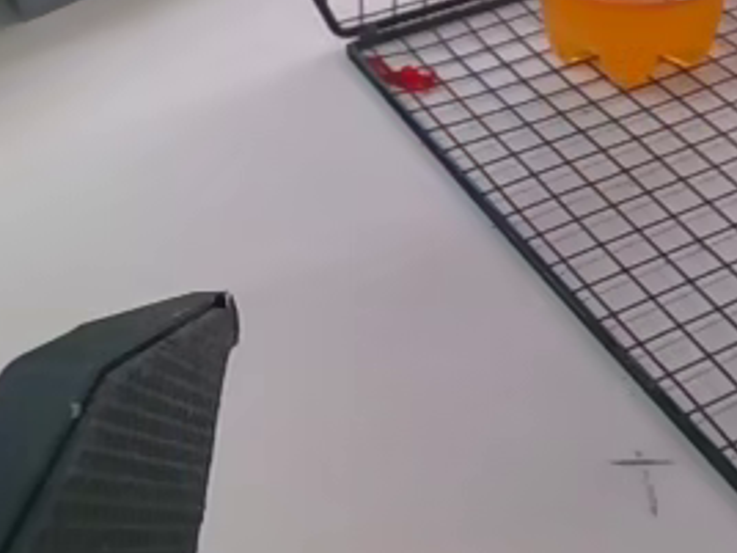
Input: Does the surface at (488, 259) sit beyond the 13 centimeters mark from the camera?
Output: yes
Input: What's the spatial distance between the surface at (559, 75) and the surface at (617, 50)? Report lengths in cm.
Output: 2.8 centimeters
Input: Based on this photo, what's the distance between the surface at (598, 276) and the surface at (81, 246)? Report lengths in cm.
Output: 15.0 centimeters
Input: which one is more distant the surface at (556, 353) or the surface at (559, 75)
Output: the surface at (559, 75)
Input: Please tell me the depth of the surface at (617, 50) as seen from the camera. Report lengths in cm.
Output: 34.7 centimeters
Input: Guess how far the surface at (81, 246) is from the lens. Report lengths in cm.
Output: 33.0 centimeters
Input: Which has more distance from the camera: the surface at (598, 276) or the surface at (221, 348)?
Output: the surface at (598, 276)
